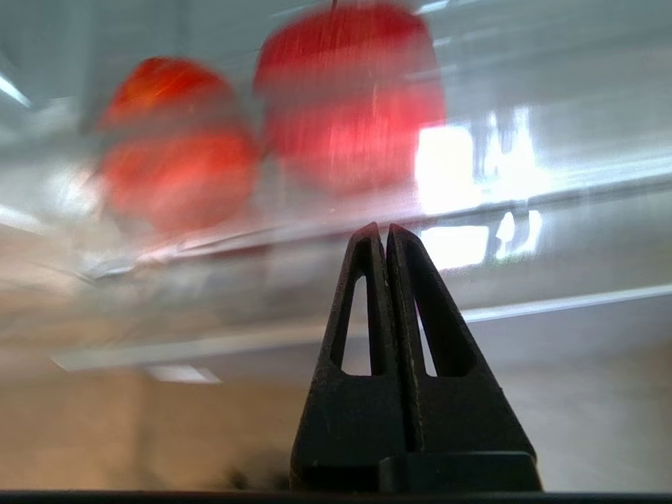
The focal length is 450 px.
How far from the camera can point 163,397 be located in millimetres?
1229

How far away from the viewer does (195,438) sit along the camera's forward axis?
1.17m

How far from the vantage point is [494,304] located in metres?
0.26

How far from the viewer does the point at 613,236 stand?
0.841ft

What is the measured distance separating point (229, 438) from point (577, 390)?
0.82 meters

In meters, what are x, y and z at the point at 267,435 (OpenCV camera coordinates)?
(-0.171, 0.451, 1.120)

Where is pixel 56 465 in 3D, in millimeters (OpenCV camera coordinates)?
(-776, 594, 1261)

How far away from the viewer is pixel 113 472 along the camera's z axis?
3.974 ft

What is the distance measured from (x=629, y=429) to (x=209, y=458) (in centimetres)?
95.8

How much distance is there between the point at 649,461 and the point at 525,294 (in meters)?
0.85

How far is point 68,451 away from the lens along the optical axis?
4.141ft

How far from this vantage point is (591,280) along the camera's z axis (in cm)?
25.4

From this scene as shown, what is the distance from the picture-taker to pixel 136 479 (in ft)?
3.89

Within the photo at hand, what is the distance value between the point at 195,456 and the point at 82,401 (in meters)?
0.39

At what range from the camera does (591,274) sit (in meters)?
0.26

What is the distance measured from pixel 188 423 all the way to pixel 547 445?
86.6 centimetres

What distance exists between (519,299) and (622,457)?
2.751ft

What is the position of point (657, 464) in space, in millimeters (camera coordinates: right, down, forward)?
(615, 407, 844)
